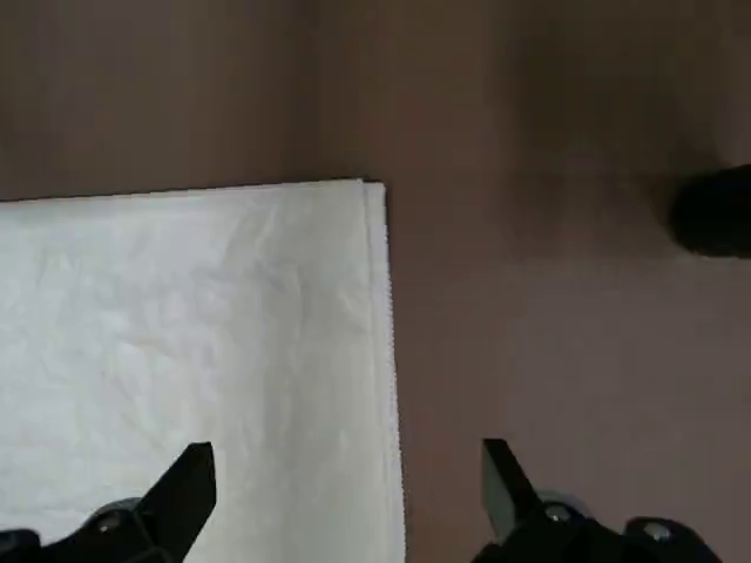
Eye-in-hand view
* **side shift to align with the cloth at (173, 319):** left: 22.9 cm
